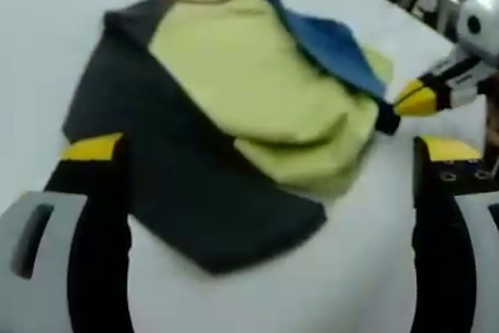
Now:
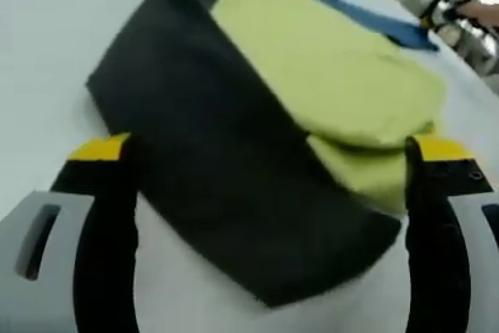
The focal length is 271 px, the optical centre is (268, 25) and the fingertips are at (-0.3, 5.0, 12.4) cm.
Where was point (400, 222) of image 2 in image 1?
[322, 205]
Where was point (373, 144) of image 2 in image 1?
[293, 140]
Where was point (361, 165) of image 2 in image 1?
[283, 159]
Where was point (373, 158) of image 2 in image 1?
[294, 151]
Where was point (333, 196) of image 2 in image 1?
[262, 186]
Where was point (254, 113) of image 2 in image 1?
[189, 124]
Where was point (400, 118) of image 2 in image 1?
[318, 115]
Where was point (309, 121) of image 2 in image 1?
[234, 127]
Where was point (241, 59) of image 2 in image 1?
[178, 81]
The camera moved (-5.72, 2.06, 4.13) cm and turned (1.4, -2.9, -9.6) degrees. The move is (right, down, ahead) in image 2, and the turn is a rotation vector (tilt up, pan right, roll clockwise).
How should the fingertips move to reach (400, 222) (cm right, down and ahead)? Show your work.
Same point in image 1: (322, 205)
Lens distortion: too large to triangulate
Depth by eye ≈ 11.9 cm
Right of the camera ≈ 8.2 cm
Down from the camera ≈ 12.2 cm
Offset = (right, down, depth) − fingertips = (8.2, 12.2, 11.9) − (-0.3, 5.0, 12.4) = (8.5, 7.2, -0.5) cm
Would the fingertips close on that exact spot? no
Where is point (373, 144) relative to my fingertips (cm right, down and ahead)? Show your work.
Same point in image 1: (293, 140)
Lens distortion: too large to triangulate
Depth by eye ≈ 16.2 cm
Right of the camera ≈ 7.2 cm
Down from the camera ≈ 8.1 cm
Offset = (right, down, depth) − fingertips = (7.2, 8.1, 16.2) − (-0.3, 5.0, 12.4) = (7.5, 3.1, 3.8) cm
Would the fingertips close on that exact spot? no
